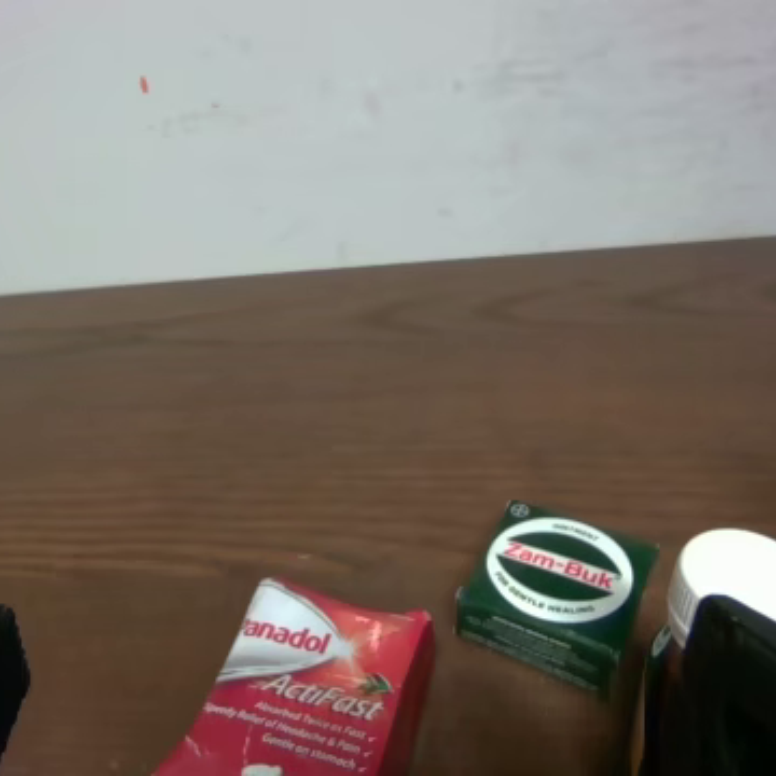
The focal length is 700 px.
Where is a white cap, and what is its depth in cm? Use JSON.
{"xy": [736, 563], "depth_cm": 16.7}
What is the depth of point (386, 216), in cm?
59.9
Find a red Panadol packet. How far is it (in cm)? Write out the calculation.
Pixel: (315, 699)
Edges: (218, 678), (416, 721)
Span in the image = √((416 − 218)² + (721 − 678)²) = 203 px
Physical span ≈ 7.0 cm
Depth = focal length × physical span / span in the image = 700 × 7.0 / 203 = 24.1 cm
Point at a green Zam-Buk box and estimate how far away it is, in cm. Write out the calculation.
Pixel: (550, 596)
Edges: (479, 564), (633, 622)
Span in the image = √((633 − 479)² + (622 − 564)²) = 165 px
Physical span ≈ 6.0 cm
Depth = focal length × physical span / span in the image = 700 × 6.0 / 165 = 25.5 cm
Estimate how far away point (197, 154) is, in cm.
58.6
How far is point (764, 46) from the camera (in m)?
0.505
